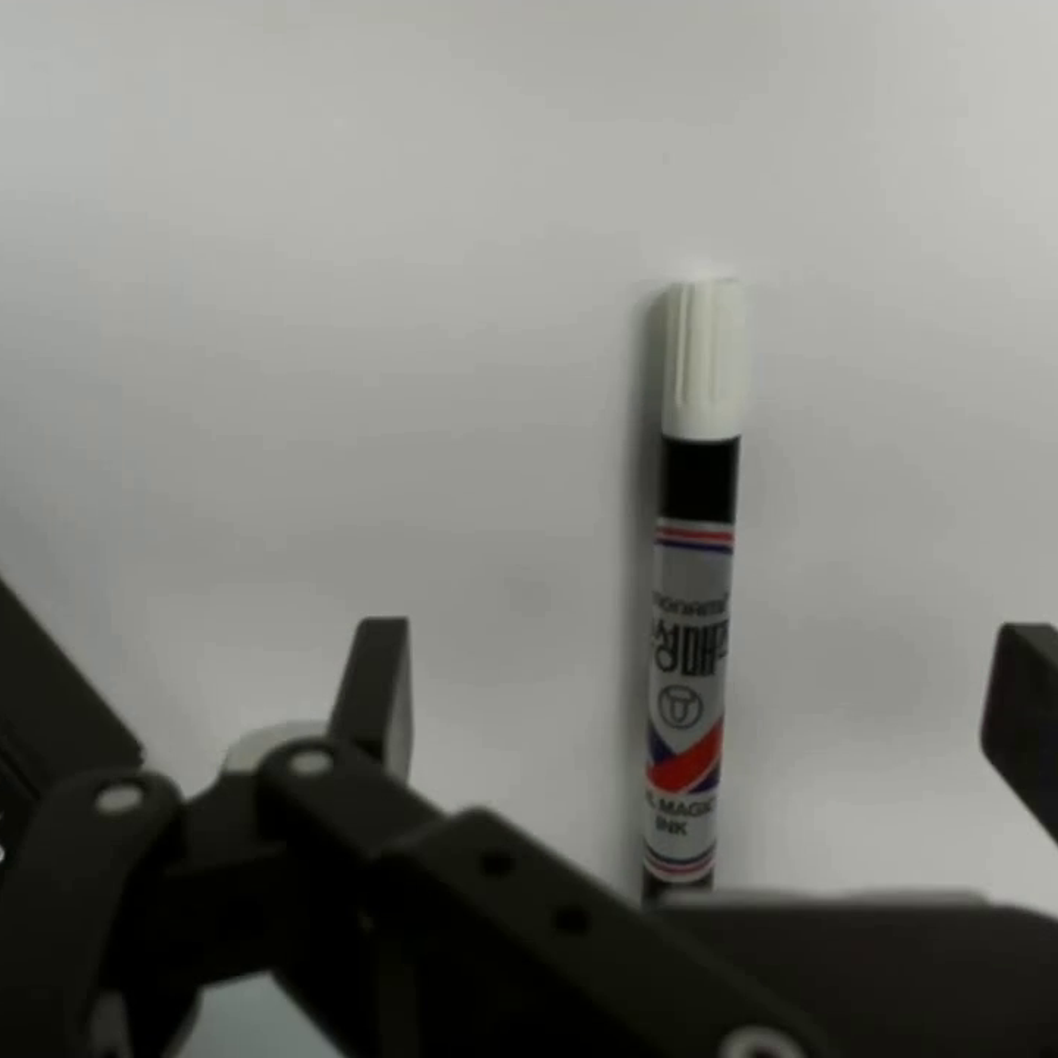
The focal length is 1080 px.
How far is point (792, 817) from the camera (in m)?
0.240
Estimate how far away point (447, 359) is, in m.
0.211
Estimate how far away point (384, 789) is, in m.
0.112
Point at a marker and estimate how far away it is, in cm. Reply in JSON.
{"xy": [691, 617], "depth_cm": 20.9}
